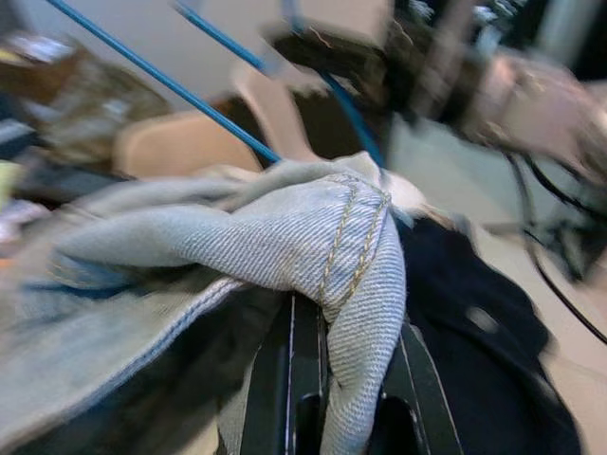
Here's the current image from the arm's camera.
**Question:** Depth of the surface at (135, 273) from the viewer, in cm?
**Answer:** I'd say 11.6 cm.

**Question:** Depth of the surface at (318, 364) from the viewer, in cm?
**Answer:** I'd say 7.0 cm.

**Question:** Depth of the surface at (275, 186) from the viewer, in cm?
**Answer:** I'd say 12.2 cm.

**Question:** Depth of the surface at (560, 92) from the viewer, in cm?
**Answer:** I'd say 20.9 cm.

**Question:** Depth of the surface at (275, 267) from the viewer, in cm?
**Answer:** I'd say 8.3 cm.

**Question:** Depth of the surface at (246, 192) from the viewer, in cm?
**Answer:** I'd say 13.0 cm.

